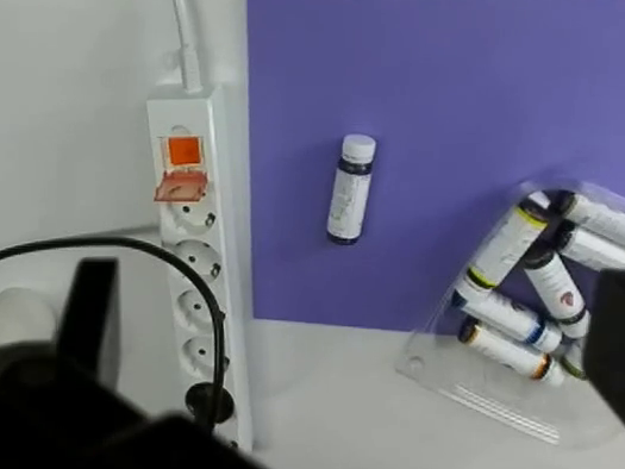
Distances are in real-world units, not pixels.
the spot at pixel 423,82 → the spot at pixel 399,185 length - 8 cm
sensor-to-white power strip at 197,262 distance - 65 cm
true distance the spot at pixel 77,33 to the mat at 476,77 - 28 cm
